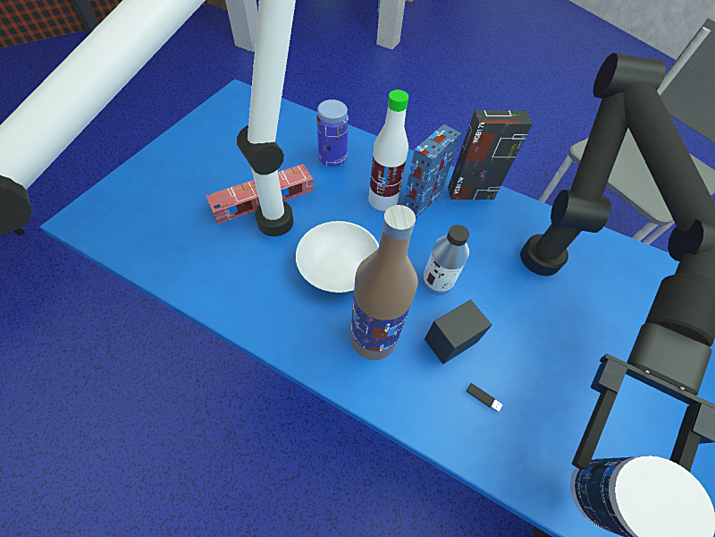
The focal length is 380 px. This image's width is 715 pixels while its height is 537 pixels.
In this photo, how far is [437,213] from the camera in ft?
2.504

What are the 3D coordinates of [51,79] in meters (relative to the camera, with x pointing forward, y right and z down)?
(0.305, -0.246, -0.152)

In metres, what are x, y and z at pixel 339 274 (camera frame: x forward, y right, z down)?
(0.672, -0.032, 0.010)

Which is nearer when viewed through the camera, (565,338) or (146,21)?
(146,21)

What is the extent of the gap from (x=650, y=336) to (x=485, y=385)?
225 millimetres

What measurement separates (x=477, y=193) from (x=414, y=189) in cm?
16.0

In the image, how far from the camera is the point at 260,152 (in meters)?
0.549

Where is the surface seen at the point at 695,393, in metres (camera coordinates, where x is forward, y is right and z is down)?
(0.412, 0.366, 0.135)

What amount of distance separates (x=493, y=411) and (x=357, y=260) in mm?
328

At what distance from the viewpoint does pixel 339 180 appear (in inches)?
31.48

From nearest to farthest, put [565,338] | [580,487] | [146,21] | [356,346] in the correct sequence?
[146,21]
[580,487]
[356,346]
[565,338]

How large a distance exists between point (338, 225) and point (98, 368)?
123.6 cm

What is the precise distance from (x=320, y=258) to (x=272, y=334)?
0.162m

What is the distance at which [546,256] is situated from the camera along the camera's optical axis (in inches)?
26.38

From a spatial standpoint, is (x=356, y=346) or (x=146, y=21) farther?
(x=356, y=346)

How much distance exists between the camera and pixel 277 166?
1.926 feet

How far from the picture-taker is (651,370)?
426 mm

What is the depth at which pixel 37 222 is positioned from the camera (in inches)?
68.16

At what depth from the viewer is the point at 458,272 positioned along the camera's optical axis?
60.9 cm

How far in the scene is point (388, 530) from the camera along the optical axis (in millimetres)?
1175

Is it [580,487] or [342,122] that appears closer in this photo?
[580,487]

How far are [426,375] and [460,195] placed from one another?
380 millimetres

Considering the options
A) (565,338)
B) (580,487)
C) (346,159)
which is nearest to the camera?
(580,487)
